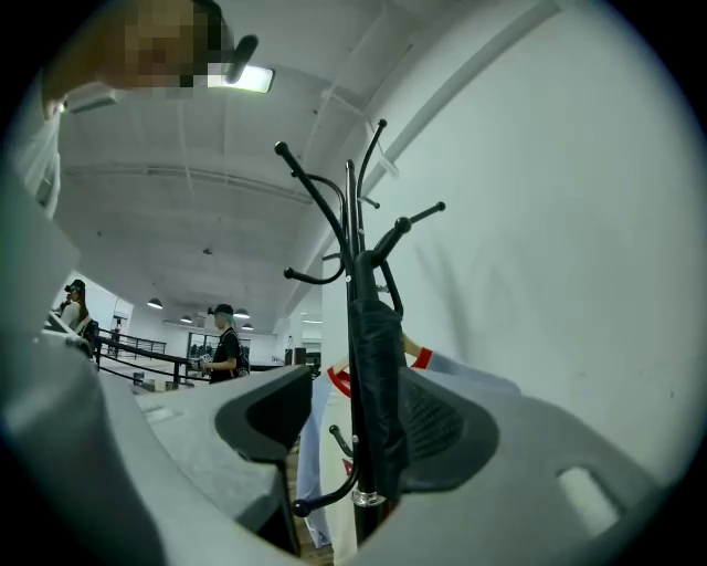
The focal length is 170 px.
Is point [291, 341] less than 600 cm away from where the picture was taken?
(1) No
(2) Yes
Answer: (2) Yes
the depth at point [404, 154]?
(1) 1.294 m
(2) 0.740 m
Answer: (2) 0.740 m
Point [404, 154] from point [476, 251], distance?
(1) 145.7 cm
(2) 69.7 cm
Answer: (2) 69.7 cm
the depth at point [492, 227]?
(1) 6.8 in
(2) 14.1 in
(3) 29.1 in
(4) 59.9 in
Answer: (2) 14.1 in
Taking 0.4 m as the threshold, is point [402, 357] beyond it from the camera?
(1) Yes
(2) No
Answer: (2) No
